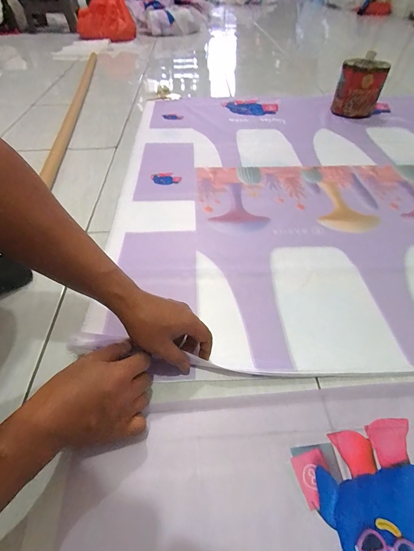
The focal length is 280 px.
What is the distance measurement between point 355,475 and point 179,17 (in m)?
2.705

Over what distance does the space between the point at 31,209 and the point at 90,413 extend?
8.52 inches

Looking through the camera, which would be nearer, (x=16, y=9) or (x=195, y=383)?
(x=195, y=383)

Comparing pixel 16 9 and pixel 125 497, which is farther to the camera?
pixel 16 9

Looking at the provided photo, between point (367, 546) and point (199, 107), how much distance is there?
1211 millimetres

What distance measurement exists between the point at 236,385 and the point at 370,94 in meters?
1.059

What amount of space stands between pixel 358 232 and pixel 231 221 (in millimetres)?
272

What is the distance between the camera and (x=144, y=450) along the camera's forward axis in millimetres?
334

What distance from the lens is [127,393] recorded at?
0.309 meters

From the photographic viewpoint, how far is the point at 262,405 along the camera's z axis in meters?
0.364

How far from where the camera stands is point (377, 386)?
376 mm

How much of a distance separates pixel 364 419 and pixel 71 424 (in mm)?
343

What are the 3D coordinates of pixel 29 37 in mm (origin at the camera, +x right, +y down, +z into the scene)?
(-1225, -1649, 1929)

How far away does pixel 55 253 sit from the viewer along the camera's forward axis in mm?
298

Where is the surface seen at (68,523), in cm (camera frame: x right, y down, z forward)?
(-14.3, 25.7, 28.9)

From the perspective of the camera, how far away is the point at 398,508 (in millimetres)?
296

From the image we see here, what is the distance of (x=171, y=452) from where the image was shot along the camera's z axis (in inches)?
13.19

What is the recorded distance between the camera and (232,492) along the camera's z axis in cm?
31.1

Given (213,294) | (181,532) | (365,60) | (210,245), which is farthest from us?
(365,60)

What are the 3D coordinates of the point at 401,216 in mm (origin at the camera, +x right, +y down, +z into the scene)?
(441, -133, 633)

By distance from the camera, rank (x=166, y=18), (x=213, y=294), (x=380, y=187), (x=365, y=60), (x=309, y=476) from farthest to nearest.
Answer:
(x=166, y=18) → (x=365, y=60) → (x=380, y=187) → (x=213, y=294) → (x=309, y=476)

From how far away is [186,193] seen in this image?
0.696 m

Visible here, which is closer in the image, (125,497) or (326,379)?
(125,497)
